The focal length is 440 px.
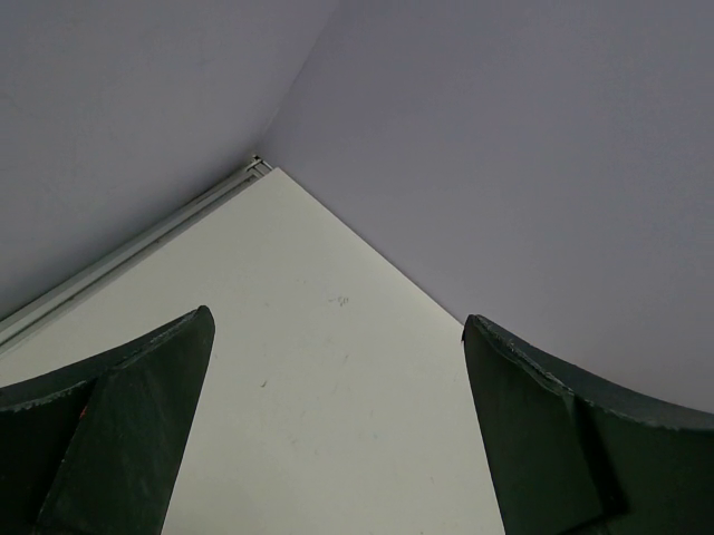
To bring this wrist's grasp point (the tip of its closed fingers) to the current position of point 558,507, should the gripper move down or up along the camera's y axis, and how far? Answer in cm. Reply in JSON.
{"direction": "down", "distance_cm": 2.6}

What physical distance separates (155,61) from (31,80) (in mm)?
119

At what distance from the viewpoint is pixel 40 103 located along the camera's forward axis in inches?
12.10

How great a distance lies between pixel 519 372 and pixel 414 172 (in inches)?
26.89

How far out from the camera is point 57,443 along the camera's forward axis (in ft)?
0.239

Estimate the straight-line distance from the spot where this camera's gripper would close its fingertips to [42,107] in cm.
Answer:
30.4

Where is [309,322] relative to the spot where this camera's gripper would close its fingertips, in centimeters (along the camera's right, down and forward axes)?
(-6.3, 6.1, 50.5)

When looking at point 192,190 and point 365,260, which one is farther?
point 365,260

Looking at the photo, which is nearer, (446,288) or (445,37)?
(445,37)

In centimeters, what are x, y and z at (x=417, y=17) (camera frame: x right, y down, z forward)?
(9.0, -36.7, 62.7)

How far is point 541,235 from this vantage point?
28.73 inches

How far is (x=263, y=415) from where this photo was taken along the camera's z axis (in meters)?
0.529

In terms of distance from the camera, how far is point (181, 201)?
2.212 ft

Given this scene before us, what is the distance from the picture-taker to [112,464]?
0.089 m

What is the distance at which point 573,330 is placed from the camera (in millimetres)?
801

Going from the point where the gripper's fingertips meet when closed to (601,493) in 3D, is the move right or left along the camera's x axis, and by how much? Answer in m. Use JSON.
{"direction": "right", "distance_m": 0.044}

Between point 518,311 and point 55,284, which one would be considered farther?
point 518,311

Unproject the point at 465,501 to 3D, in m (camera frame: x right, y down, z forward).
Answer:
(0.159, 0.333, 0.625)

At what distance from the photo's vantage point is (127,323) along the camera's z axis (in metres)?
0.500

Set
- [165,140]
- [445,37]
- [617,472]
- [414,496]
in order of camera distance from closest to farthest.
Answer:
[617,472] < [165,140] < [414,496] < [445,37]

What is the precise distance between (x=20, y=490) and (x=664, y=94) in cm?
73.2

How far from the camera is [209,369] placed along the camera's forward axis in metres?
0.524

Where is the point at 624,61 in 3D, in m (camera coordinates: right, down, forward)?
(0.353, -0.274, 0.566)

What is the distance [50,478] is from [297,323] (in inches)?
22.53

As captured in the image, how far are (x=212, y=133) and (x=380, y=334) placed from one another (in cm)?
40.2

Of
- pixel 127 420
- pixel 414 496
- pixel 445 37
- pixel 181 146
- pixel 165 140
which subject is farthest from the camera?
pixel 445 37

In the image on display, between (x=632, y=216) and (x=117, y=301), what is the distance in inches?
28.74
